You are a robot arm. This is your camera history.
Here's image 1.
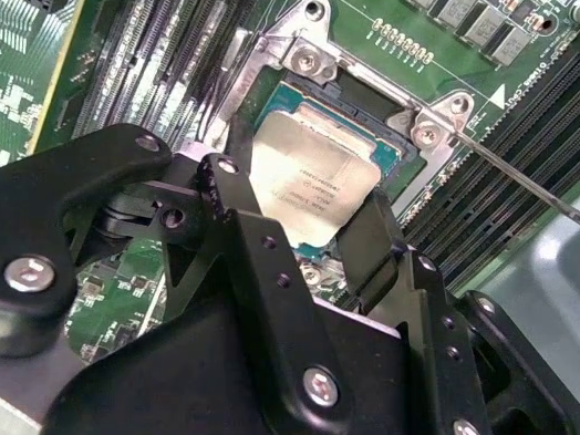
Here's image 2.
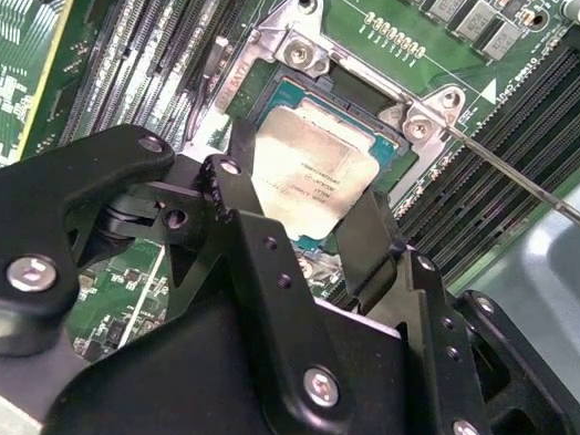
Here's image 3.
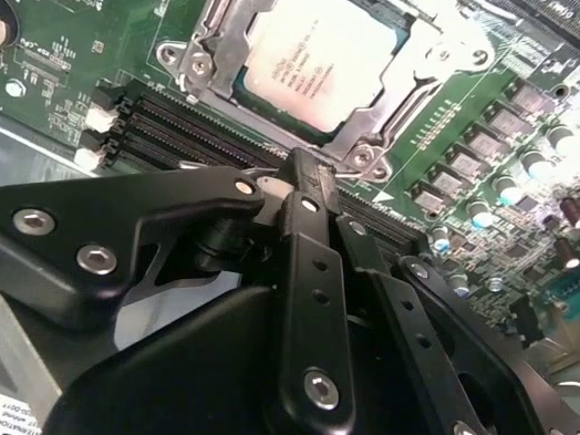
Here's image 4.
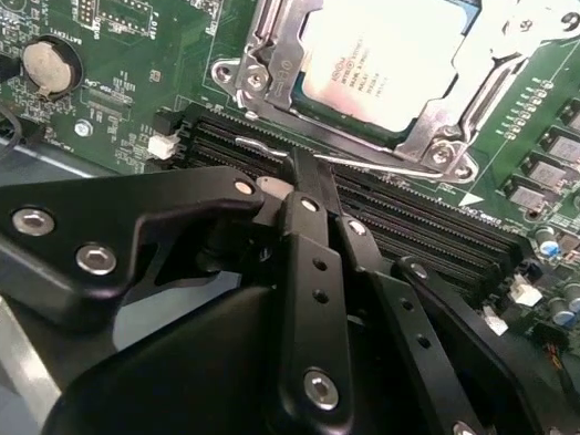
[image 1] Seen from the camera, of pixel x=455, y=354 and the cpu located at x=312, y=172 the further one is the cpu located at x=312, y=172.
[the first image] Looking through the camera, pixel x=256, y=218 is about 95mm away.
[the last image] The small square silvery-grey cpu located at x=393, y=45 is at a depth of 134mm.
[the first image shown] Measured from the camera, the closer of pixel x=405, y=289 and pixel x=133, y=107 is pixel x=405, y=289.
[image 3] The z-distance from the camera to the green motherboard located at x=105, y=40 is 158mm.
